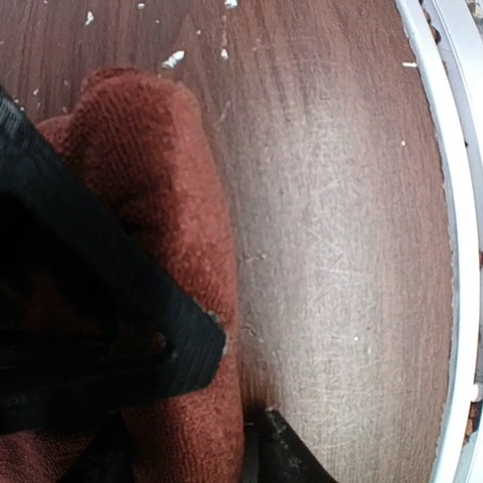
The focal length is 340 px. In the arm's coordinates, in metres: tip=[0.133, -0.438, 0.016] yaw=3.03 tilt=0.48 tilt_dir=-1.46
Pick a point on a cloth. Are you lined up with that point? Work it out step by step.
Cloth: at (134, 140)
Going straight down, the gripper lands at: (196, 427)
Gap right in the picture ≈ -0.013 m
Gap up in the picture ≈ 0.079 m
Picture right, in the arm's axes = (cos(yaw), sin(yaw)) = (cos(3.03), sin(3.03)) = (-0.994, 0.111)
Picture up, in the arm's axes = (-sin(yaw), cos(yaw)) = (-0.111, -0.994)
Move = gap right × picture right + gap up × picture up = -0.013 × (-0.994, 0.111) + 0.079 × (-0.111, -0.994) = (0.004, -0.080) m
Goal = tip + move = (0.133, -0.438) + (0.004, -0.080) = (0.137, -0.518) m
Length of the move = √(0.004² + (-0.080)²) = 0.080 m
Lined up (within 0.02 m)? 0.080 ≥ 0.02, so no
